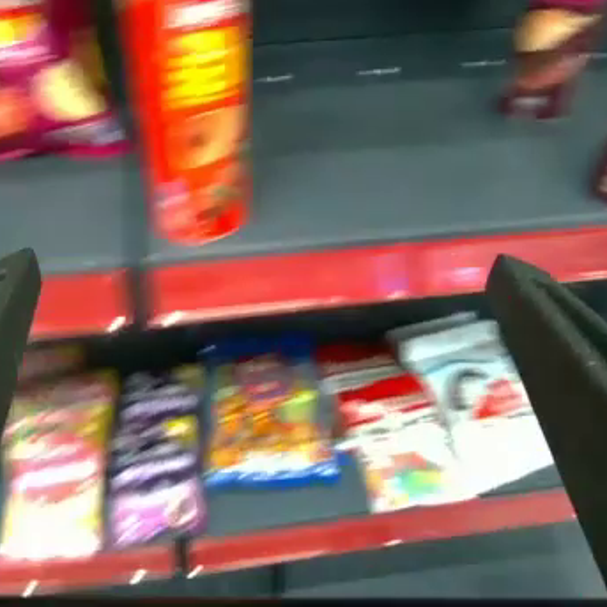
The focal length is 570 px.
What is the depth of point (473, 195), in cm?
45.3
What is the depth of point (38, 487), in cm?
69.2
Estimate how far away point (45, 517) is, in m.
0.67
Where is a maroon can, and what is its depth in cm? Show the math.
Pixel: (561, 23)
Opposite edges: (519, 26), (590, 52)
Size in the image = sqrt((590 - 519)**2 + (52 - 26)**2) = 76 px
True size ~ 6.7 cm
Distance = focal length * true size / size in the image = 570 * 6.7 / 76 = 50.2 cm
